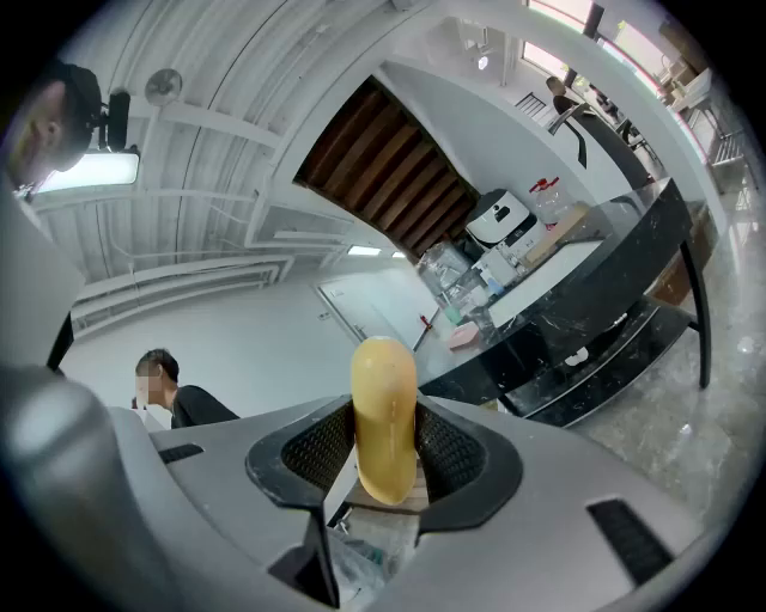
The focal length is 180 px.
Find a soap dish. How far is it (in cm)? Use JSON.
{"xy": [457, 336], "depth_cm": 57.7}
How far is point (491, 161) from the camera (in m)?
1.228
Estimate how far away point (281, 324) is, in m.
1.977
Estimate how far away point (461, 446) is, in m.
0.061
